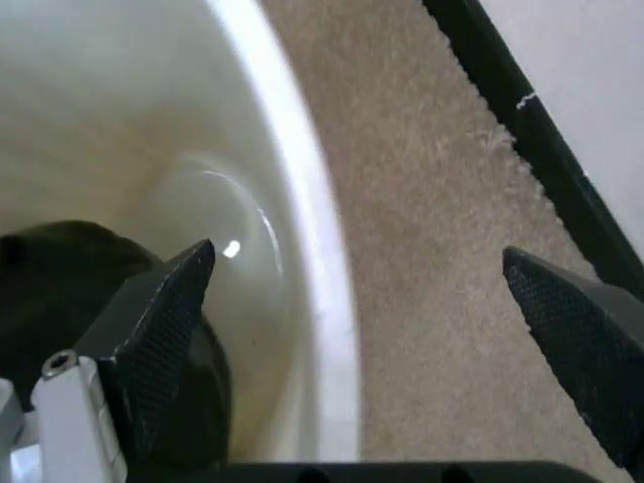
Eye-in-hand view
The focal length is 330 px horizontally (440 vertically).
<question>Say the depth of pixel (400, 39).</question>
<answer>Roughly 35.6 cm from the viewpoint.</answer>
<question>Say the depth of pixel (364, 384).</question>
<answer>Roughly 35.4 cm from the viewpoint.</answer>
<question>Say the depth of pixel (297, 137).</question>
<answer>Roughly 8.2 cm from the viewpoint.</answer>
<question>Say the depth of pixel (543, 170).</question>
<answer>Roughly 34.2 cm from the viewpoint.</answer>
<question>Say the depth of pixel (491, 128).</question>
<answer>Roughly 35.7 cm from the viewpoint.</answer>
